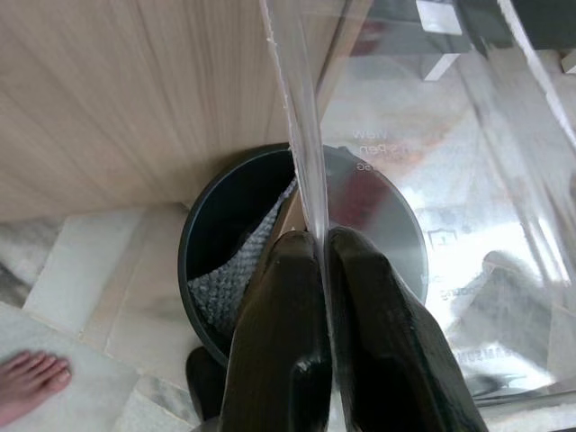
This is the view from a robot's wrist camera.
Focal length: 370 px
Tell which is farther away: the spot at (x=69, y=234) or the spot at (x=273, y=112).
The spot at (x=69, y=234).
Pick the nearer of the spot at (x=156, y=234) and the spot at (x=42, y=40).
The spot at (x=42, y=40).
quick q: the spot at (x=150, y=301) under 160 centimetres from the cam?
Yep.
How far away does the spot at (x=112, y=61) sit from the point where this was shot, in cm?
About 30.3 centimetres.
